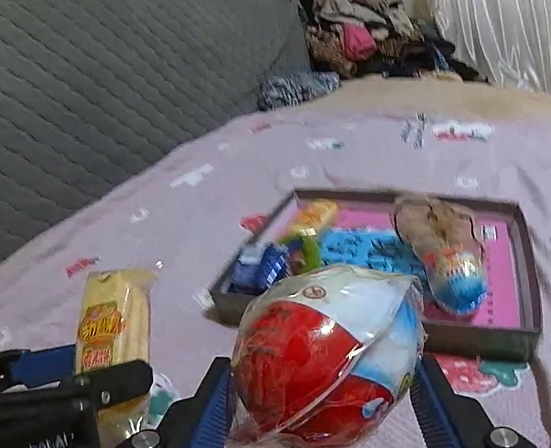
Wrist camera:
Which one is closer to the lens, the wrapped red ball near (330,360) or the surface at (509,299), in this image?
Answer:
the wrapped red ball near (330,360)
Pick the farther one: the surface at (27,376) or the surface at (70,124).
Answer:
the surface at (70,124)
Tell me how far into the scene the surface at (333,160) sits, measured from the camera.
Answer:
66.6 centimeters
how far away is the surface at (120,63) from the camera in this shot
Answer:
84.6 centimeters
